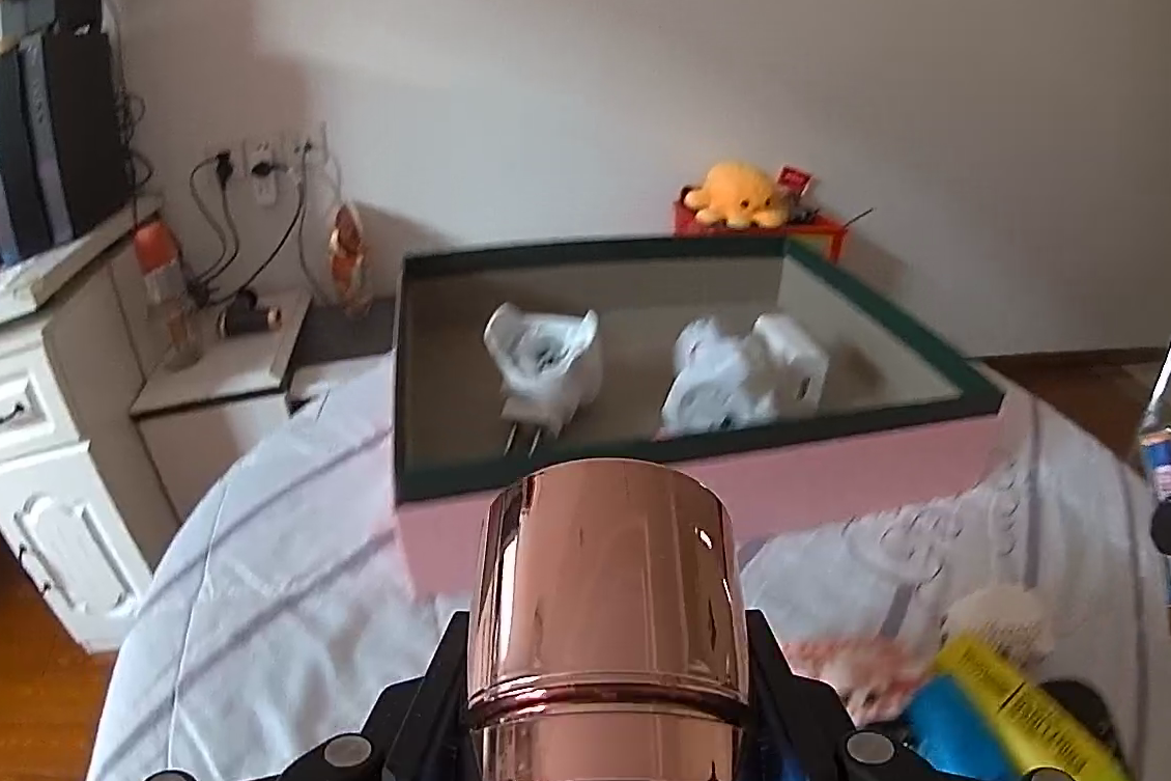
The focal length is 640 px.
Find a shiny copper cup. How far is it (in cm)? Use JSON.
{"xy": [607, 620], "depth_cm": 8.3}
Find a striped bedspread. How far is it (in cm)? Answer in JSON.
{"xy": [284, 641], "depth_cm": 21.2}
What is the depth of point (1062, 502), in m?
0.283
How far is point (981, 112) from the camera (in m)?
1.332
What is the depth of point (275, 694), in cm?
19.3
